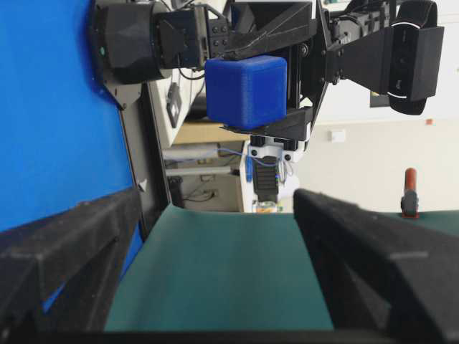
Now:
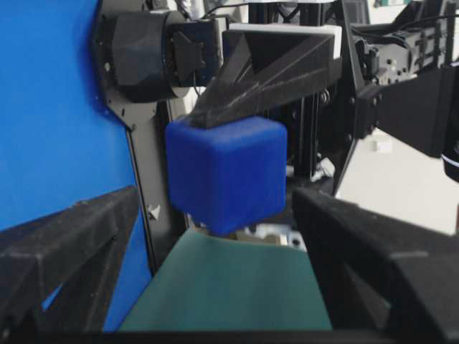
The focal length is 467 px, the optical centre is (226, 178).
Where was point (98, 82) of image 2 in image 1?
[95, 64]
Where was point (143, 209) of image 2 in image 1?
[133, 182]
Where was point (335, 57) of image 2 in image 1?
[312, 18]
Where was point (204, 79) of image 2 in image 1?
[186, 61]
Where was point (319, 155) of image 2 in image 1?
[301, 96]
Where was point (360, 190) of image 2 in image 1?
[318, 178]
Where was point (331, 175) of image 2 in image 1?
[310, 106]
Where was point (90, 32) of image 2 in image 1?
[86, 20]
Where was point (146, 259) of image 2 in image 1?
[138, 227]
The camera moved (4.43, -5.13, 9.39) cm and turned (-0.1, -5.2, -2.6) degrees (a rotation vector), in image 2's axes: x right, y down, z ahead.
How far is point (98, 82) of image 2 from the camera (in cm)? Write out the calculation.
In image 1: (95, 64)
Lens distortion: small
With the camera's turn undone = (95, 64) rotated by (0.1, 5.2, 2.6) degrees = (145, 61)
Disparity in x = 145 − 98 = 47 px
Pixels from centre = 145 − 226 = -81 px
Depth = (focal length × move right − pixels from centre × move ahead) / disparity = (467 × 4.43 − (-81) × 9.39) / 47 = (2068.81 − (-760.59)) / 47 = 2829.4 / 47 = 60.2 cm
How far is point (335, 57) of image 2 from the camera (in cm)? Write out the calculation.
In image 1: (312, 18)
Lens distortion: small
With the camera's turn undone = (312, 18) rotated by (0.1, 5.2, 2.6) degrees = (364, 19)
Disparity in y = 19 − 57 = -38 px
Pixels from centre = 19 − 178 = -159 px
Depth = (focal length × move down − pixels from centre × move ahead) / disparity = (467 × (-5.13) − (-159) × 9.39) / (-38) = (-2395.71 − (-1493.01)) / (-38) = -902.7 / (-38) = 23.8 cm
